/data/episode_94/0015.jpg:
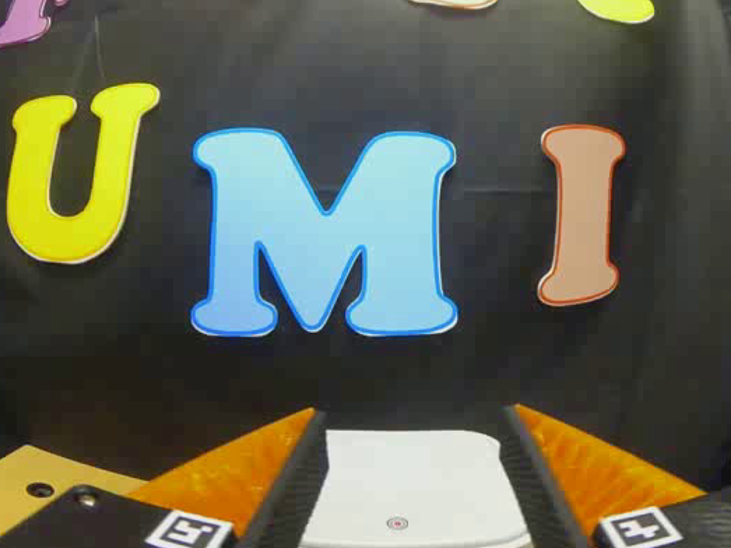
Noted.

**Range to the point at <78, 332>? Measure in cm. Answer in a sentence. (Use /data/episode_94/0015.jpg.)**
I'd say 58.7 cm.

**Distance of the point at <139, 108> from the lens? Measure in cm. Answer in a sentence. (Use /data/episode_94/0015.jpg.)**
It's about 56.0 cm away.

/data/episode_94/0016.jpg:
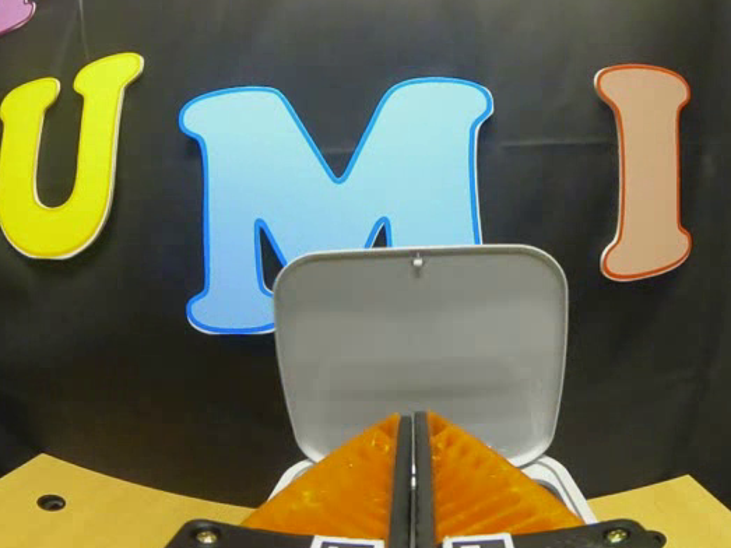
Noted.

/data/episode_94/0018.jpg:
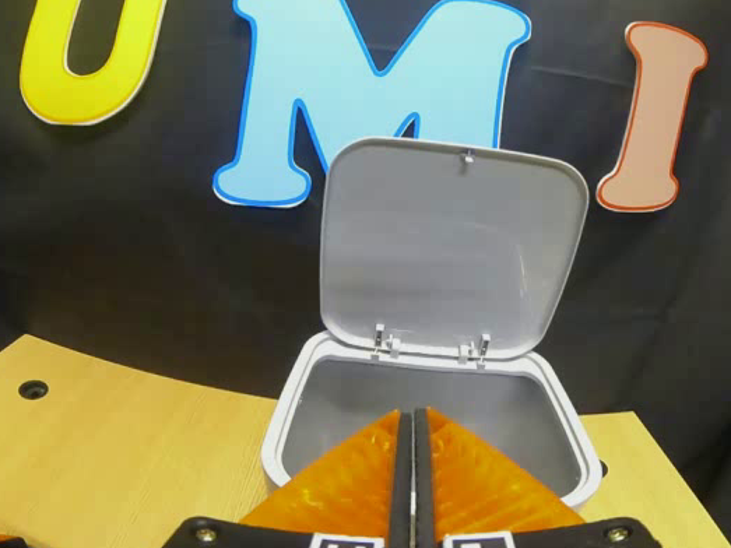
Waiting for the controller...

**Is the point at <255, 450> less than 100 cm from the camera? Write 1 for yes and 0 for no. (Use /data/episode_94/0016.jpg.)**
1

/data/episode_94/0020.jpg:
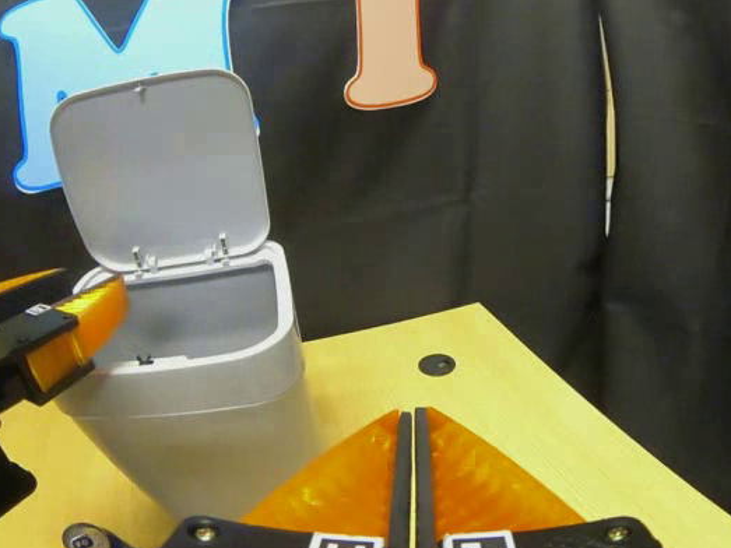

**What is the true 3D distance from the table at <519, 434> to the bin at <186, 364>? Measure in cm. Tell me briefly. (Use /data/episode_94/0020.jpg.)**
Close to 40.6 cm.

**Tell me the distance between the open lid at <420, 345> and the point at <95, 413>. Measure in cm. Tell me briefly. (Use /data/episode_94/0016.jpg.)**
About 56.8 cm apart.

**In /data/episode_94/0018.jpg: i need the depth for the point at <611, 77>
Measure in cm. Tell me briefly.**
Depth: 44.5 cm.

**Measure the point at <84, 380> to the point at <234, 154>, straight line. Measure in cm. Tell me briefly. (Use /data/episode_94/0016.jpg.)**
43.7 cm or so.

